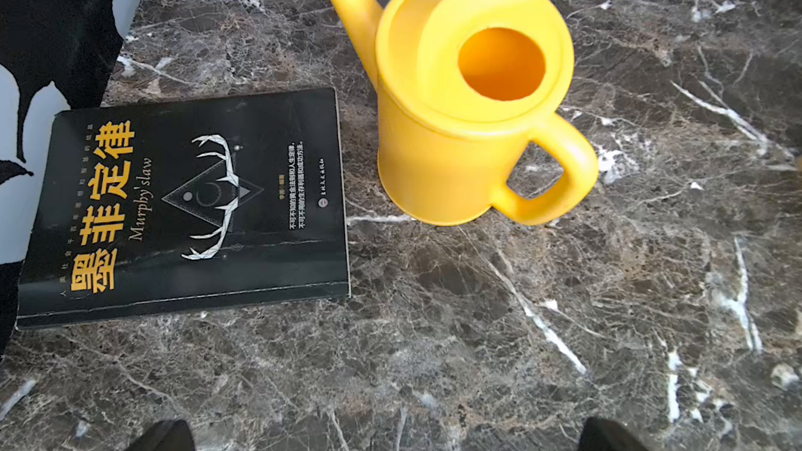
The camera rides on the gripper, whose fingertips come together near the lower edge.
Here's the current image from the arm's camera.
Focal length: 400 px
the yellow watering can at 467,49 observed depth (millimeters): 197
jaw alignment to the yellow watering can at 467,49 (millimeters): 41 right, then 63 up
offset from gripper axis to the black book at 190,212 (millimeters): 130 left, then 38 down
